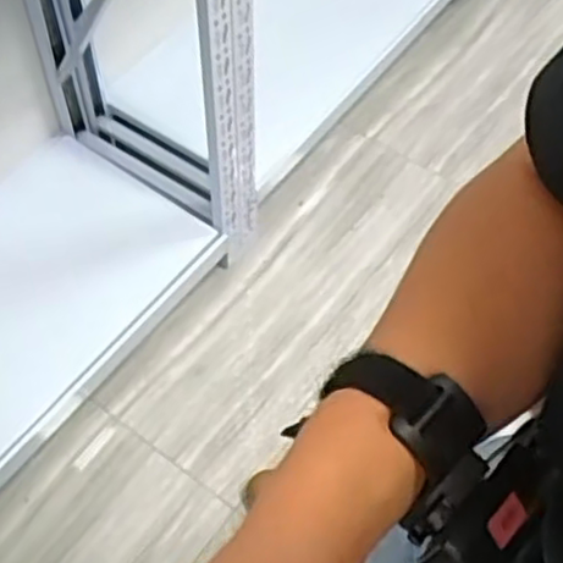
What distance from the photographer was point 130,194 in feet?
4.865

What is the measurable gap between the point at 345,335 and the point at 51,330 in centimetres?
51.5

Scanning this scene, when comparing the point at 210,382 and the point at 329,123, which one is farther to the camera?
the point at 329,123

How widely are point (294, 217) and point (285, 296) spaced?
0.174m

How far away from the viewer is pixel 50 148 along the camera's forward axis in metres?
1.497

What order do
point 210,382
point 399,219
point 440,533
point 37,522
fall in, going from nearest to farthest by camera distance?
point 440,533
point 37,522
point 210,382
point 399,219

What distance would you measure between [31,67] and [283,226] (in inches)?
21.43

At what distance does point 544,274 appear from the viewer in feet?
1.162

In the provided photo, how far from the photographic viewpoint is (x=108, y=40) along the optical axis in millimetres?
1455

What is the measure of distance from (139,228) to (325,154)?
0.445 meters

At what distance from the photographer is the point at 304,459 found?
31.0 cm

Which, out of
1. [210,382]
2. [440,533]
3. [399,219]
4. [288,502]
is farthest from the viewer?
[399,219]

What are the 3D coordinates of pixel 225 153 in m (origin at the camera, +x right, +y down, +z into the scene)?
(-0.090, -0.204, 1.336)

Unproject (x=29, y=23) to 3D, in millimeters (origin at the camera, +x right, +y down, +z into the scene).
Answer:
(-403, -413, 1320)

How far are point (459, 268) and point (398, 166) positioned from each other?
1364 millimetres

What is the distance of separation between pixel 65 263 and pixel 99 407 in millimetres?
251

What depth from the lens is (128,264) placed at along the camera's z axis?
4.714 ft

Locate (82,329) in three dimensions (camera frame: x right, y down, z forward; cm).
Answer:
(-34.0, 8.2, 141.5)

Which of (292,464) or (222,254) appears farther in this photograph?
(222,254)

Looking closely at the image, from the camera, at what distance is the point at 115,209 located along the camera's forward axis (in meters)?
1.459

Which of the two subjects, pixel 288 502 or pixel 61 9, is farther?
pixel 61 9

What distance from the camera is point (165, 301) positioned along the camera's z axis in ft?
4.800

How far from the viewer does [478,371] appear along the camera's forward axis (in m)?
0.361
